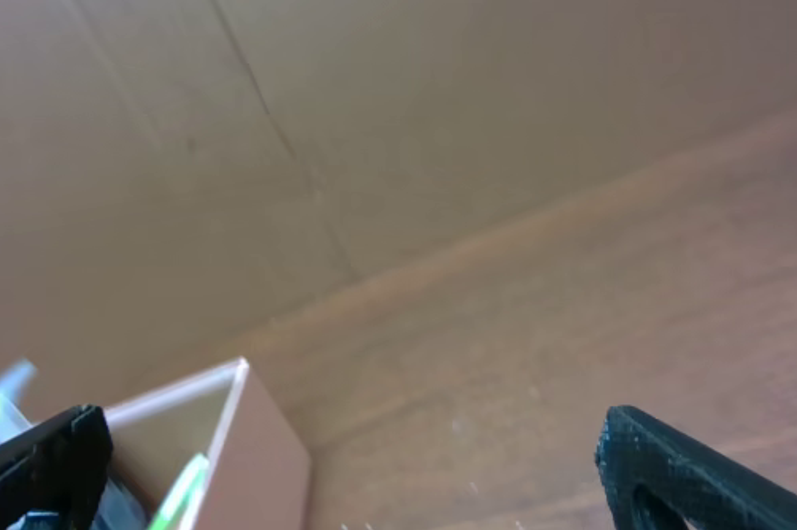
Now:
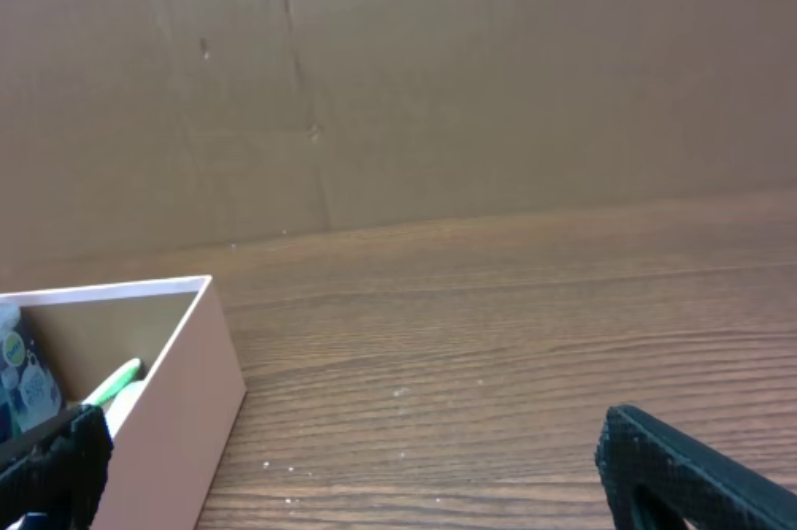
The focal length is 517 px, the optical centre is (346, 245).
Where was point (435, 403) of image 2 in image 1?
[495, 427]
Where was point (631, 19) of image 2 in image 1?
[579, 1]
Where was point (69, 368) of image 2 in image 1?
[144, 483]
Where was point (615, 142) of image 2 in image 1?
[604, 117]
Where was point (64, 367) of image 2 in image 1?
[140, 482]
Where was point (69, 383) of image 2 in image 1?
[148, 496]
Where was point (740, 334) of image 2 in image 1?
[786, 272]
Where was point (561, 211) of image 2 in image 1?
[574, 198]
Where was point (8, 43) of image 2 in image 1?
[25, 197]
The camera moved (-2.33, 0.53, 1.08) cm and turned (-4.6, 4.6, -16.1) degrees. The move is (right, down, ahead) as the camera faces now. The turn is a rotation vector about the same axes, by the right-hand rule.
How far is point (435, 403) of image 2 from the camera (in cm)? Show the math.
Match in image 1: (495, 427)
Lens distortion: small
Corrected for the turn = (495, 427) rotated by (4.6, -4.6, 16.1) degrees = (400, 406)
Shift in x = 400 − 435 = -35 px
Pixels from centre = 400 − 346 = 54 px
Depth = (focal length × move right − pixels from centre × move ahead) ÷ shift = (517 × (-2.33) − 54 × 1.08) ÷ (-35) = (-1204.61 − 58.32) ÷ (-35) = -1262.93 ÷ (-35) = 36.1 cm
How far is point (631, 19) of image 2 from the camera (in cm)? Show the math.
Match in image 1: (579, 1)
Lens distortion: small
Corrected for the turn = (579, 1) rotated by (4.6, -4.6, 16.1) degrees = (602, 29)
Shift in x = 602 − 631 = -29 px
Pixels from centre = 602 − 346 = 256 px
Depth = (focal length × move right − pixels from centre × move ahead) ÷ shift = (517 × (-2.33) − 256 × 1.08) ÷ (-29) = (-1204.61 − 276.48) ÷ (-29) = -1481.09 ÷ (-29) = 51.1 cm
